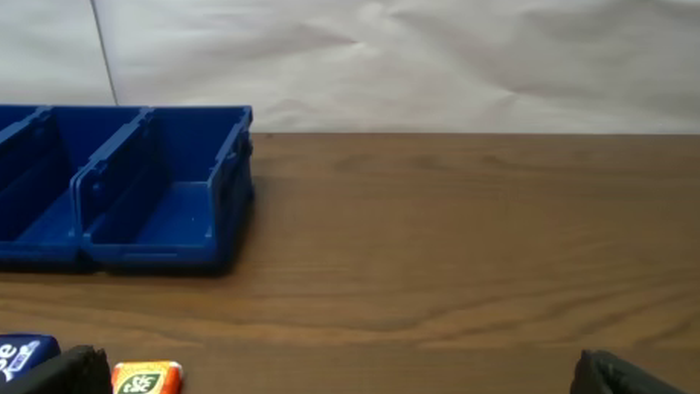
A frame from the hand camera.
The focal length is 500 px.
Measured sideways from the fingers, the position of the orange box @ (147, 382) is 12.2 cm left.
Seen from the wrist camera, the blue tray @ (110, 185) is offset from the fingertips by 21.5 cm left.
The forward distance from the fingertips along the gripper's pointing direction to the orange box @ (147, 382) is 10.2 cm.
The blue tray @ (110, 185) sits 40.9 cm from the camera.
